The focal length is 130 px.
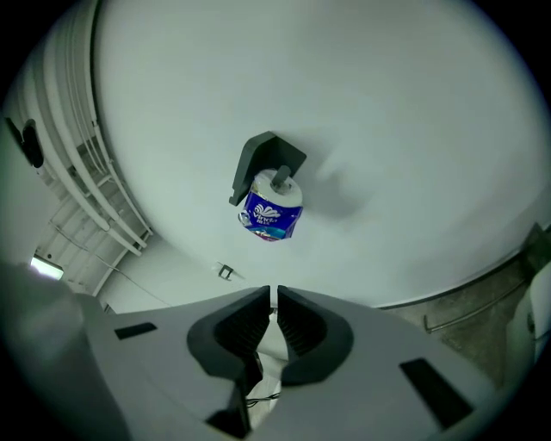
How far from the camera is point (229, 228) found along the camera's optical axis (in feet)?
1.950

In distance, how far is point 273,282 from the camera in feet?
3.058

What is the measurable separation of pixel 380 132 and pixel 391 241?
293 mm

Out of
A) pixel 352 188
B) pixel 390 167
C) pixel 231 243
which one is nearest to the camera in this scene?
pixel 390 167

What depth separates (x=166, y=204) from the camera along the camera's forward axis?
745mm

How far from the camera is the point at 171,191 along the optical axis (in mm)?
583

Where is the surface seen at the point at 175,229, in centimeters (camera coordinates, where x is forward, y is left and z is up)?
(107.1, 95.6, -7.5)

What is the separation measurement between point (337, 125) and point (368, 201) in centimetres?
17.7

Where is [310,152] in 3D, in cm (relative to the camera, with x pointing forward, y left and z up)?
(24.0, -7.2, 14.1)

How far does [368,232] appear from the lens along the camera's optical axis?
0.312 m

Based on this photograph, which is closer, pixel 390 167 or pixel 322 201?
pixel 390 167

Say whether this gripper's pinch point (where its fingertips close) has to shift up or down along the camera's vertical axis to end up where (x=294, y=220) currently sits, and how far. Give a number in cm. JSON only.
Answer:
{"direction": "up", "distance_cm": 5.4}

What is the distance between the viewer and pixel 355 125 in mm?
173

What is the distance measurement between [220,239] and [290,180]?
623 millimetres

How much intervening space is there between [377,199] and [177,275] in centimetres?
247.8

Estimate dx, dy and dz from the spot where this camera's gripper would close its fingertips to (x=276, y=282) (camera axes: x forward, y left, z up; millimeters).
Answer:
(797, -22, -397)

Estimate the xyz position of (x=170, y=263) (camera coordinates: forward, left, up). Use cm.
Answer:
(174.9, 170.2, -67.9)

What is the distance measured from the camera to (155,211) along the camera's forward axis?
1.012 meters

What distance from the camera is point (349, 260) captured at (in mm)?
424

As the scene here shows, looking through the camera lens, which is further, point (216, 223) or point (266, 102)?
point (216, 223)

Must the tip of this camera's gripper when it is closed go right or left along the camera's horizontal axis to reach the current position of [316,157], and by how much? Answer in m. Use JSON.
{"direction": "right", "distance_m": 0.092}

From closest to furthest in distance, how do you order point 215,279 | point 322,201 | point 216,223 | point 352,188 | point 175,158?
point 352,188 < point 322,201 < point 175,158 < point 216,223 < point 215,279

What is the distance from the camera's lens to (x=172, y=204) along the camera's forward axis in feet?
2.284

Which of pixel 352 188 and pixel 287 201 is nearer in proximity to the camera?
pixel 287 201

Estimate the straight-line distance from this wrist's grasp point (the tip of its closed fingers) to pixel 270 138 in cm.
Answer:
23.8

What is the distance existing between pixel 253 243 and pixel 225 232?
172 mm

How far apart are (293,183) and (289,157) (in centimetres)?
6.5
